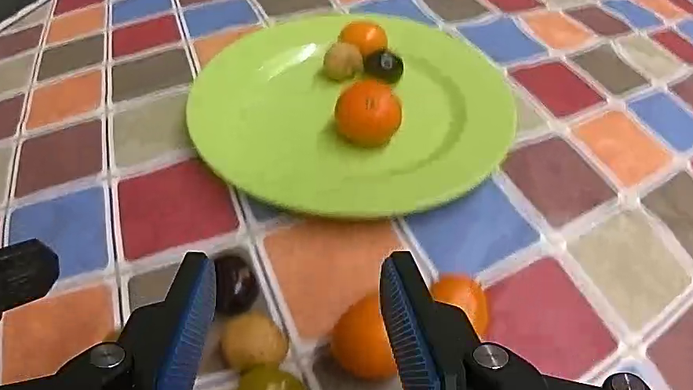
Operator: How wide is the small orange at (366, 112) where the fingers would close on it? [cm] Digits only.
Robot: 4.0
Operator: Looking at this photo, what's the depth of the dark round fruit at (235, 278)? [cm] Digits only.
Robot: 21.2
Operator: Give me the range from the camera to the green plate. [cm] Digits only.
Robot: 33.6
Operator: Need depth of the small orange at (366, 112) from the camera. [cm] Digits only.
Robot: 28.6
